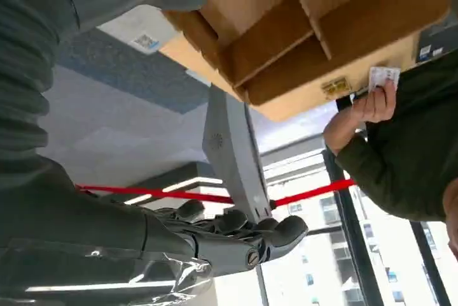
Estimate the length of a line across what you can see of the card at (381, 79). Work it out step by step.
Physical size ≈ 6.3 cm
Edge pixels: (369, 79), (398, 79)
Size in the image = 398 − 369 = 29 px
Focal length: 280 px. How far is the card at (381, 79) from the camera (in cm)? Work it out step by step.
Distance = focal length × physical size / size in the image = 280 × 6.3 / 29 = 60.8 cm
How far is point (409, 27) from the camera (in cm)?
22.9
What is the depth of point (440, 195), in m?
0.713
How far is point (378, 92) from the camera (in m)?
0.609
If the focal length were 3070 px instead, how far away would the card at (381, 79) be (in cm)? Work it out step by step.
Distance = focal length × physical size / size in the image = 3070 × 6.3 / 29 = 666.9 cm
